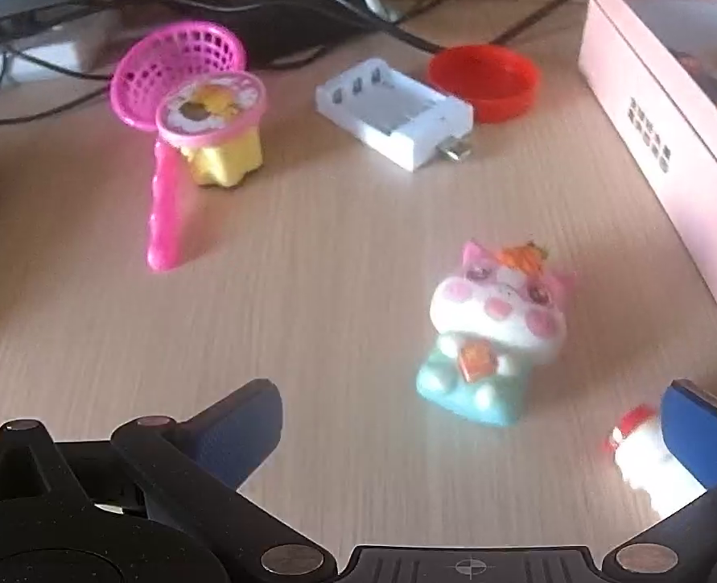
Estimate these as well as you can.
Input: What's the z-distance of the small white bottle at column 644, row 461 from the camera?
Output: Around 176 millimetres.
Input: How far is the spot at pixel column 342, row 37 from where the picture was taken?
Output: 367 millimetres or so.
Input: Which is more close to camera, the spot at pixel column 599, row 93 or the pink cat toy at column 496, row 332?
Output: The pink cat toy at column 496, row 332 is nearer the lens.
